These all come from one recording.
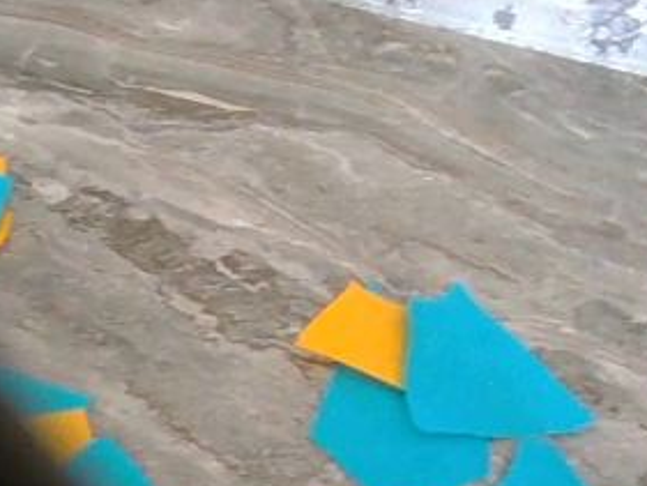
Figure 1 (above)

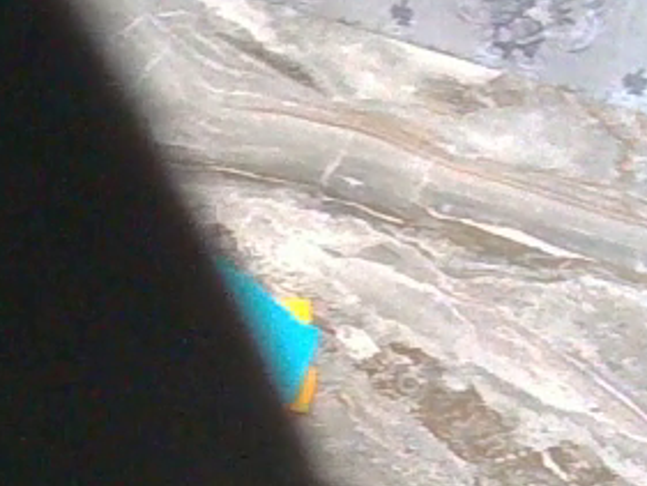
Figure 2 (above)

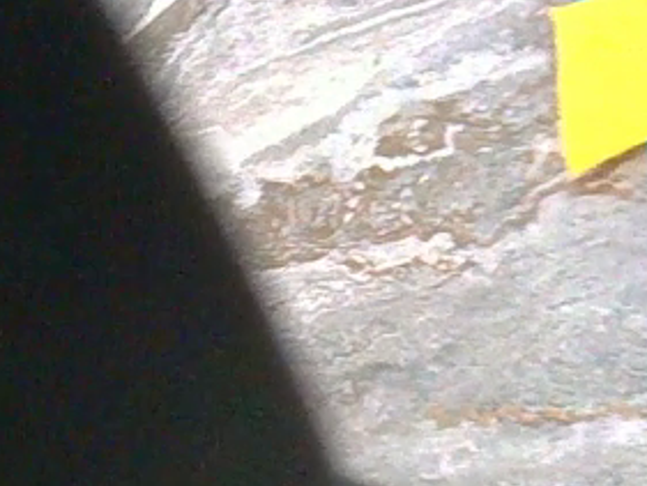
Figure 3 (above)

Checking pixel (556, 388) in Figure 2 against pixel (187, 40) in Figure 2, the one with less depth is pixel (556, 388) in Figure 2.
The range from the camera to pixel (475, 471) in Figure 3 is 214mm.
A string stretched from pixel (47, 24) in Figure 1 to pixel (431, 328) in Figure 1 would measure 251mm.
